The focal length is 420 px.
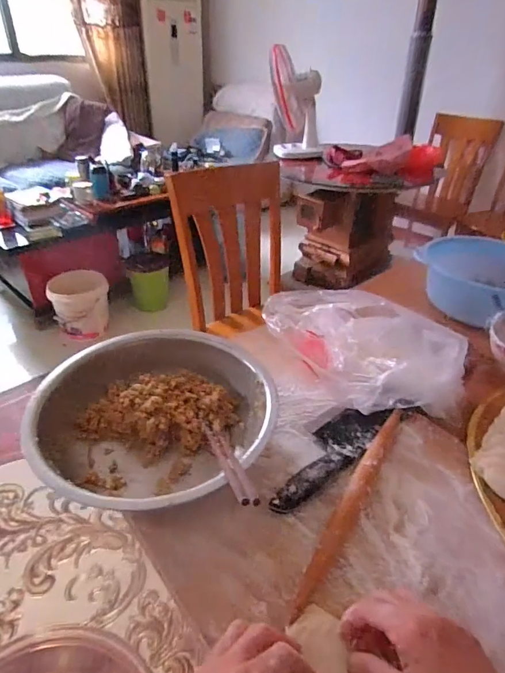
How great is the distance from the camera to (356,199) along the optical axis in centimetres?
208.9

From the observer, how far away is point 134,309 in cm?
219.4

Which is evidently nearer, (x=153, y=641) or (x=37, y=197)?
(x=153, y=641)

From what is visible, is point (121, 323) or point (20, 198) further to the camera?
point (121, 323)

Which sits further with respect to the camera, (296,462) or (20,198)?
(20,198)

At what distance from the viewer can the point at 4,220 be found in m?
1.96

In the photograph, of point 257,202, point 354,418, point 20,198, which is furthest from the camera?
point 20,198

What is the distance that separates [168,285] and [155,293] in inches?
3.25

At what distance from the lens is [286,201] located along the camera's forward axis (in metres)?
2.30

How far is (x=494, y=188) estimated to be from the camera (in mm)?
2278

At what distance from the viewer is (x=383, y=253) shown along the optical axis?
7.317ft

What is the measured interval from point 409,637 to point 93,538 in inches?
43.34

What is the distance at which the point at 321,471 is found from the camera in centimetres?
48.0

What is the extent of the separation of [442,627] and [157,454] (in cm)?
33.8

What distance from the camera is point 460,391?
0.60 metres

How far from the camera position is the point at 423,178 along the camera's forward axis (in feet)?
7.02

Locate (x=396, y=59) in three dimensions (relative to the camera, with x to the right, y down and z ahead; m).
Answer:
(0.755, -1.457, 2.200)

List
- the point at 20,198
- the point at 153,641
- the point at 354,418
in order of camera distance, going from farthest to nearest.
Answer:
the point at 20,198
the point at 153,641
the point at 354,418

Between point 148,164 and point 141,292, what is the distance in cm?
73.6

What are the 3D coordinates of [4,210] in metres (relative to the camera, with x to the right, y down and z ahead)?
(-1.152, -0.583, 1.941)

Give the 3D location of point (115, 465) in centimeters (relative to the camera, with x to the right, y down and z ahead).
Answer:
(-16.5, 15.5, 50.4)

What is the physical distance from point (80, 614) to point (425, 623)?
3.344 feet

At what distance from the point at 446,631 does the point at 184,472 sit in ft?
0.97
